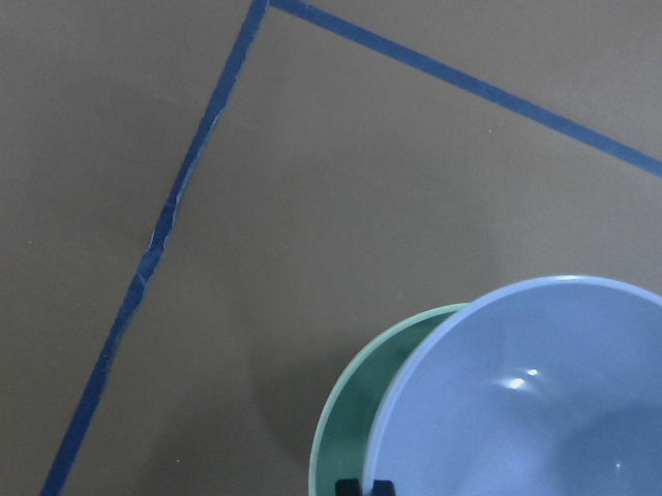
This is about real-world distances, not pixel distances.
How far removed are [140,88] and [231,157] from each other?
2.52 inches

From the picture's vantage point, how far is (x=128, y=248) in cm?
26.8

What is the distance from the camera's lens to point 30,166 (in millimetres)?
265

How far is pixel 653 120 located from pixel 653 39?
0.052 m

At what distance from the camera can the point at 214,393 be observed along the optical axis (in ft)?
0.885

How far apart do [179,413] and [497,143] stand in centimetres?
24.4

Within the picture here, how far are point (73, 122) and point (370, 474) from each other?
24.1 cm

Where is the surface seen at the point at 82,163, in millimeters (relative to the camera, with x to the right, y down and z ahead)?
(-139, -48, 267)

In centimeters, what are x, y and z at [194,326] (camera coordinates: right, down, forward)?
(-7.7, 4.3, 27.0)

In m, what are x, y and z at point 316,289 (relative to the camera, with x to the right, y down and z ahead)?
(-0.009, 0.023, 0.279)

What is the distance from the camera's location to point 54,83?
26.7 cm

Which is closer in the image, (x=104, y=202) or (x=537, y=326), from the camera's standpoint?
(x=537, y=326)

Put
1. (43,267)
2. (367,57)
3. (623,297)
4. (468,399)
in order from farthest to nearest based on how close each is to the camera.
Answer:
(367,57) → (43,267) → (468,399) → (623,297)

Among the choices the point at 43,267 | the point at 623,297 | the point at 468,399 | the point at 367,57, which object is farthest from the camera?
the point at 367,57

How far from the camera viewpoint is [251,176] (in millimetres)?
277

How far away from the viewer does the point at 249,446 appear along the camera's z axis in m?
0.271

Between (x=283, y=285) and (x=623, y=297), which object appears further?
(x=283, y=285)

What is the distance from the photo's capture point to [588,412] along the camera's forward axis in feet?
0.658

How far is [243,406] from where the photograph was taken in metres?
0.271

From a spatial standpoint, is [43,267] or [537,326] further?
[43,267]

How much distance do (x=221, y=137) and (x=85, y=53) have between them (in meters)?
0.089

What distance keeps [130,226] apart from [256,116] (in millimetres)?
95

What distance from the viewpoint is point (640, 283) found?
0.299 metres
